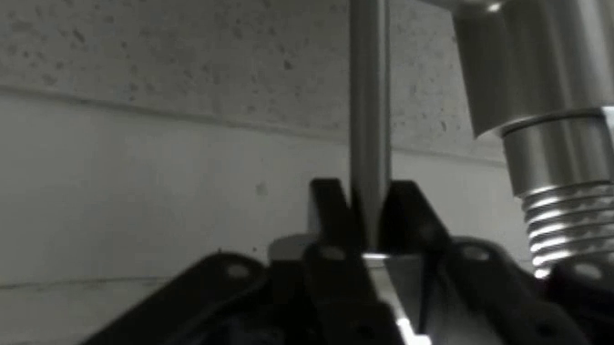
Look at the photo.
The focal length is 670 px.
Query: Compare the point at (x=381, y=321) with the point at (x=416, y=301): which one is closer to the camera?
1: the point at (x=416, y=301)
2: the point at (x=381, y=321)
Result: 2: the point at (x=381, y=321)
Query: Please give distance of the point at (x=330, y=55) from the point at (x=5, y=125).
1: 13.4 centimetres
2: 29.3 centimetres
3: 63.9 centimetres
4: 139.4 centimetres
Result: 1: 13.4 centimetres
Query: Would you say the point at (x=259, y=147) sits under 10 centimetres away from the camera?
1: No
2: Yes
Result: 1: No
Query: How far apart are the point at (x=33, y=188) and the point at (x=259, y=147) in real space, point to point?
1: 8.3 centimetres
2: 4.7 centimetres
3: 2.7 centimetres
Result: 1: 8.3 centimetres
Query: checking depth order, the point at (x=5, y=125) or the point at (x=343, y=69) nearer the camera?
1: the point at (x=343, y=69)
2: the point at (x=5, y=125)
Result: 2: the point at (x=5, y=125)
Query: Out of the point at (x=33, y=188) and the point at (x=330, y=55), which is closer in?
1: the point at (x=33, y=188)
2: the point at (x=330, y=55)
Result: 1: the point at (x=33, y=188)
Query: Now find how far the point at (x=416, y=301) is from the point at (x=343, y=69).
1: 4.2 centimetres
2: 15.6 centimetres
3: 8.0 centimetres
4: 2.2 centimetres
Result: 2: 15.6 centimetres
